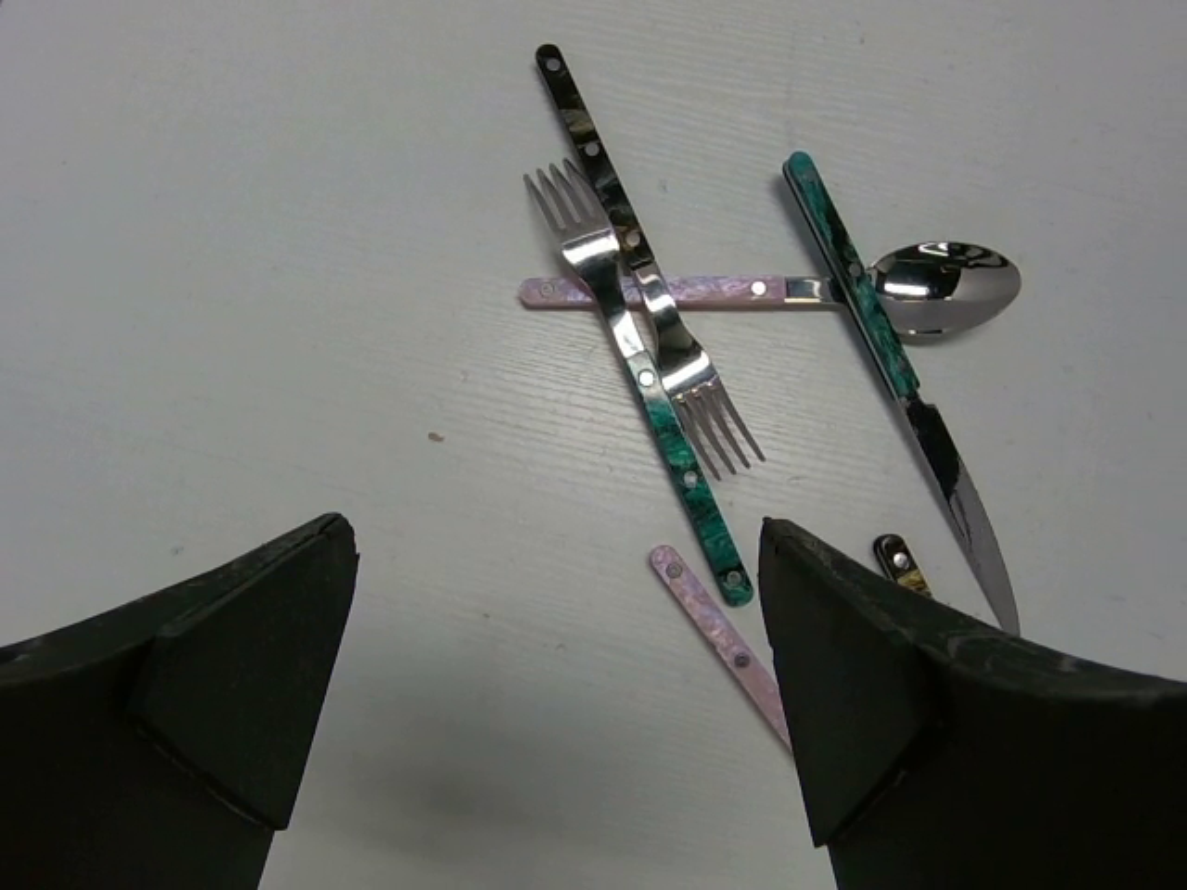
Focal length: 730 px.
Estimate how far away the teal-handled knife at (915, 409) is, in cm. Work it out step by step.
Physical span ≈ 22.1 cm
Edges: (792, 157), (1019, 621)
Span in pixels = √((1019 - 792)² + (621 - 157)²) = 517 px
Distance from the camera = focal length · physical span / span in pixels = 730 · 22.1 / 517 = 31.2 cm
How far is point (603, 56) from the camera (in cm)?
33.6
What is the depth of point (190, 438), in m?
0.315
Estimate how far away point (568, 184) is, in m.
0.317
